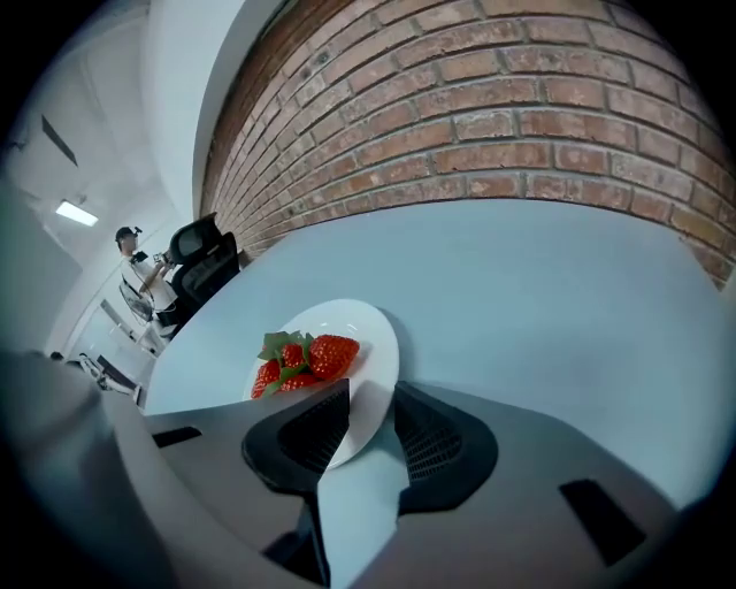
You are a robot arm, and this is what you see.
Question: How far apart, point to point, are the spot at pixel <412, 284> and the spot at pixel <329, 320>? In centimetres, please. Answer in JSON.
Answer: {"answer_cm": 9.3}

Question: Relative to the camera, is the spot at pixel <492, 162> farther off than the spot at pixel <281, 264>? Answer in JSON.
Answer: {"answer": false}

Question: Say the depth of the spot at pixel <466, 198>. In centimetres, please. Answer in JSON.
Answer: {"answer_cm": 31.0}

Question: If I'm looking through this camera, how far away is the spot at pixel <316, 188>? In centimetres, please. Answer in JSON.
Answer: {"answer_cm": 50.5}

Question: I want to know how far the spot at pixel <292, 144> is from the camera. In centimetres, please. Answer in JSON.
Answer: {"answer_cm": 42.0}

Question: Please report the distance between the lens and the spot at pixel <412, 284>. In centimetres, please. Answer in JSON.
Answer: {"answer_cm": 18.2}

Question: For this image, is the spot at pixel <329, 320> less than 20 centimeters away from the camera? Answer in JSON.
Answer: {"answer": true}

